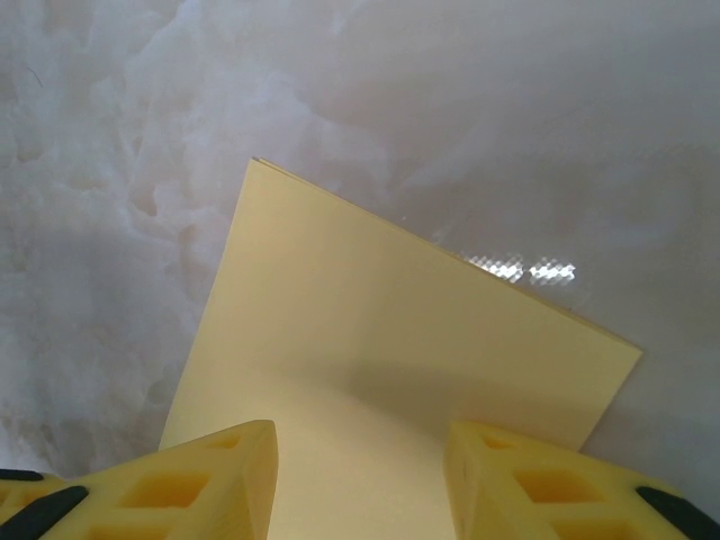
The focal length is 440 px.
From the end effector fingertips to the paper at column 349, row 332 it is 2.4 cm.
